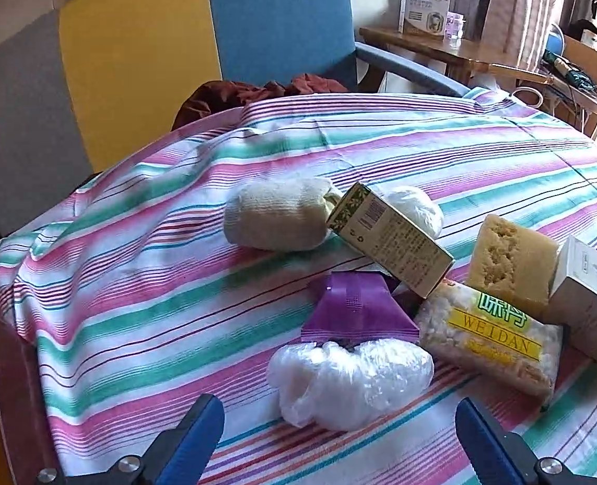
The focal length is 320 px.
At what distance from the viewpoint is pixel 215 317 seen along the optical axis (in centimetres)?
18.8

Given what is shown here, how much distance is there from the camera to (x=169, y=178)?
28.2 cm

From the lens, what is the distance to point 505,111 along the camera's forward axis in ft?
1.52

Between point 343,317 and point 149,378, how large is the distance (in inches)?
4.59

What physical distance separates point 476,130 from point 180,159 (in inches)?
14.41

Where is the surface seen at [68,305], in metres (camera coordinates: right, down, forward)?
(-0.190, 0.039, 0.209)

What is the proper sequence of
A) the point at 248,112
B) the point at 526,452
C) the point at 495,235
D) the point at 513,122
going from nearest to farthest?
the point at 526,452, the point at 495,235, the point at 248,112, the point at 513,122

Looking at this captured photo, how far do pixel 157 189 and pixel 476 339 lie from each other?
0.28 metres

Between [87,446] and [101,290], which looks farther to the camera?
[101,290]

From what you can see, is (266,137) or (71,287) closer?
(71,287)

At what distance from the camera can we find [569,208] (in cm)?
26.0

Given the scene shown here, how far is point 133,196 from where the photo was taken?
0.28 metres

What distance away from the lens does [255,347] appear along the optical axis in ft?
0.57

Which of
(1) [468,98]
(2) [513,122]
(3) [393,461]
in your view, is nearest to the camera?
(3) [393,461]

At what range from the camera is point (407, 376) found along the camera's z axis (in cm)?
12.4

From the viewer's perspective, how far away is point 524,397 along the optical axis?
0.13 m

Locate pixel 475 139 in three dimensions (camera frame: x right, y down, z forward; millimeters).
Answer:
(217, -142, 352)

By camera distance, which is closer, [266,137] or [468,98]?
[266,137]

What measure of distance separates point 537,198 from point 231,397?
337mm

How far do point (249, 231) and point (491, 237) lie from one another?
0.522ft

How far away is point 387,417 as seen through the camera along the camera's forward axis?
0.14 metres

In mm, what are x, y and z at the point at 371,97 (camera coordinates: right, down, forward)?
(89, -197, 391)

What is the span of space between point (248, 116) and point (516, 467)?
14.35 inches
